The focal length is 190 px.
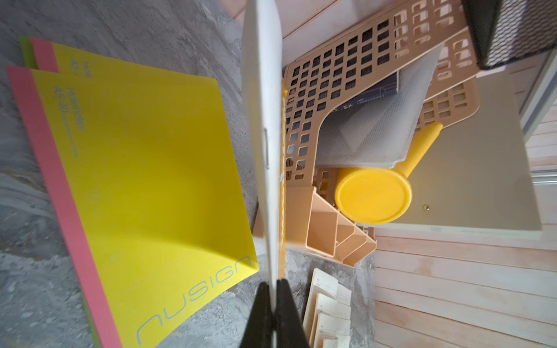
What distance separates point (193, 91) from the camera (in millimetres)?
218

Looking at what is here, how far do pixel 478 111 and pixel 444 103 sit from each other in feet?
0.151

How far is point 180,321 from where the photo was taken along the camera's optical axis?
0.189m

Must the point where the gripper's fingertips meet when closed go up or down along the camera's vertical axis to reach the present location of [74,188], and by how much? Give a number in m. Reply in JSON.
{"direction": "up", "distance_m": 0.044}

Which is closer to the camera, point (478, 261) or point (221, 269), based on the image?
point (221, 269)

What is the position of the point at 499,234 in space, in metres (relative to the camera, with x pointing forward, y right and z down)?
(0.258, 0.301, 0.070)

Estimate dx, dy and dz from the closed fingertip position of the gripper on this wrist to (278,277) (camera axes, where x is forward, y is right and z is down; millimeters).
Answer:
(-3, 2, -7)

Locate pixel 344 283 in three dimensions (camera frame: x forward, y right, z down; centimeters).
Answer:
(53.7, 19.7, 27.3)

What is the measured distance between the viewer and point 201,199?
214 mm

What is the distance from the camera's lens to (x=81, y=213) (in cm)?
14.3

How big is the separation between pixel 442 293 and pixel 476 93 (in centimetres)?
68.2

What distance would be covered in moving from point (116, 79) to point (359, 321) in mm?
769

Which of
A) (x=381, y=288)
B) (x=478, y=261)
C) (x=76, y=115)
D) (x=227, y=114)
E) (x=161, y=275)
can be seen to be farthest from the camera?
(x=381, y=288)

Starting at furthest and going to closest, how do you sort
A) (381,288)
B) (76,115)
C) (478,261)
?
(381,288) → (478,261) → (76,115)

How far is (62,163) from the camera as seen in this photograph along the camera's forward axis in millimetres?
138

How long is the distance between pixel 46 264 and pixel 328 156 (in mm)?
299

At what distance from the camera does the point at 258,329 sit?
65mm

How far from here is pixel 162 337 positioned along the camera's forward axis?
17.7 centimetres

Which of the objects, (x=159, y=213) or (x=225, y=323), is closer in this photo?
(x=159, y=213)

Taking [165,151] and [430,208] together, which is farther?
[430,208]

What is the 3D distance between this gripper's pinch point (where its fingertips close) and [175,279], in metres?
0.139

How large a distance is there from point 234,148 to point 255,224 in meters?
0.105

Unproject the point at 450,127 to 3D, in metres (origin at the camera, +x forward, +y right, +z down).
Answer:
(0.320, 0.292, -0.078)

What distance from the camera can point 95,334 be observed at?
153mm

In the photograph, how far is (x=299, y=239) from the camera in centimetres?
22.8

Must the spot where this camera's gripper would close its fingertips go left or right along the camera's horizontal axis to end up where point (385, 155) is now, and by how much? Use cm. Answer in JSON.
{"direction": "right", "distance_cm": 12.4}

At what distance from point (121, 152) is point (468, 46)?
0.433 m
